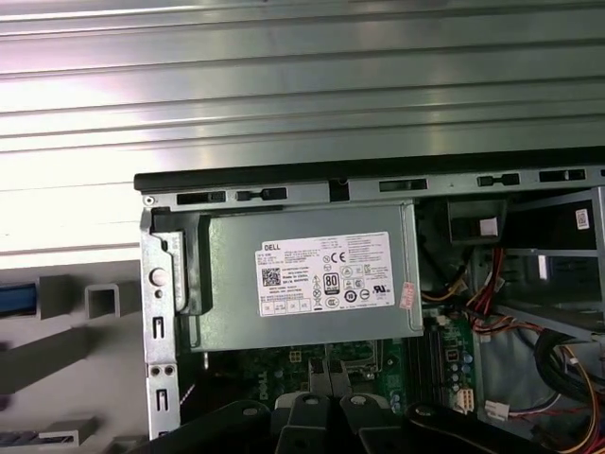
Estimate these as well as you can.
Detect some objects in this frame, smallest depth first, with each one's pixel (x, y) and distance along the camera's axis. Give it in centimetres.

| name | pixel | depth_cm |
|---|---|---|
| silver power supply unit | [269, 266] | 21.5 |
| metal drive bay | [319, 275] | 21.5 |
| green circuit board | [434, 366] | 34.8 |
| white cable connector | [493, 410] | 35.2 |

